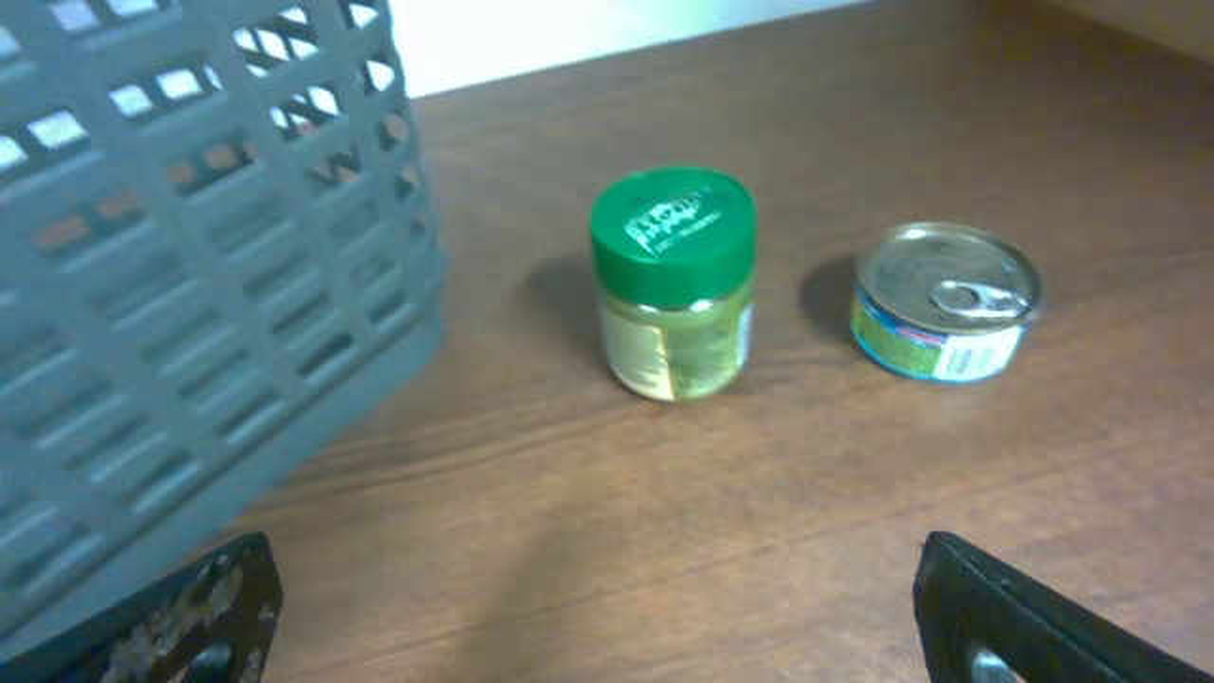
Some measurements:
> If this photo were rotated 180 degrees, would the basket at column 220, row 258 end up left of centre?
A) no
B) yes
A
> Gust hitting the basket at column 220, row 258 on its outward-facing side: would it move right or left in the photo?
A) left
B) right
B
